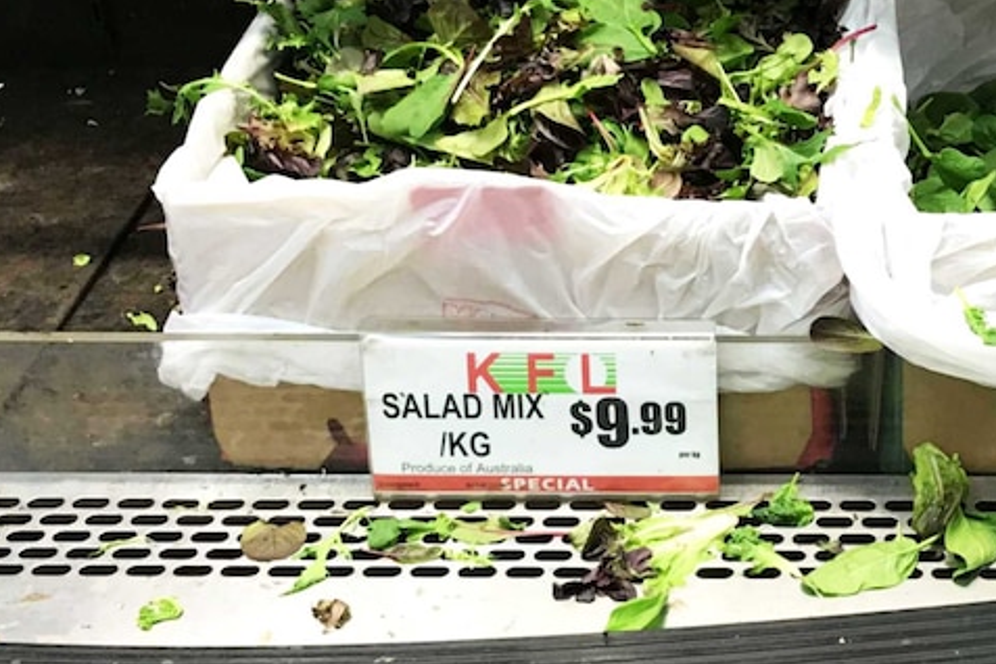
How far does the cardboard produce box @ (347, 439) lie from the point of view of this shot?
Around 1.28 meters

